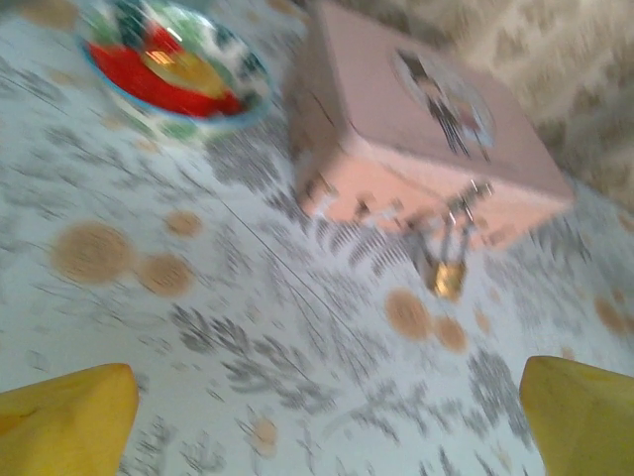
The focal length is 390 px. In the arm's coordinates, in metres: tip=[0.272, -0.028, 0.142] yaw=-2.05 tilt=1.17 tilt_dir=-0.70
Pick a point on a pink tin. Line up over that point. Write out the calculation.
Pink tin: pixel (397, 124)
Going straight down, the gripper lands at: (206, 459)
Error right in the image: about 0.080 m
Error up in the image: about 0.199 m
Image right, in the arm's axes = (cos(yaw), sin(yaw)) = (cos(-2.05), sin(-2.05)) = (-0.461, -0.887)
Image up, in the arm's axes = (-sin(yaw), cos(yaw)) = (0.887, -0.461)
Move = error right * image right + error up * image up = 0.080 * (-0.461, -0.887) + 0.199 * (0.887, -0.461) = (0.140, -0.163) m
New position = tip + move = (0.272, -0.028) + (0.140, -0.163) = (0.412, -0.191) m
Distance to move = sqrt(0.140^2 + (-0.163)^2) = 0.215 m
Already lined up (within 0.02 m)? 0.215 >= 0.02, so no
